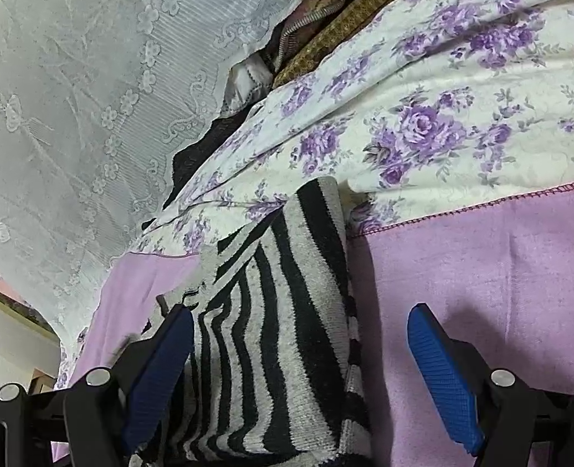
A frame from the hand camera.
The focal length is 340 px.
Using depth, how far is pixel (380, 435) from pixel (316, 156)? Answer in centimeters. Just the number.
20.1

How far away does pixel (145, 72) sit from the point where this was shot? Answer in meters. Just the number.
0.500

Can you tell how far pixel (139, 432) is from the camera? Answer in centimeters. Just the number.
6.6

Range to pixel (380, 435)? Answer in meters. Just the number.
0.118

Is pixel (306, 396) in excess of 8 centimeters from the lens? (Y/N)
Y

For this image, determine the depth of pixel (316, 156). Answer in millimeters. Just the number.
260

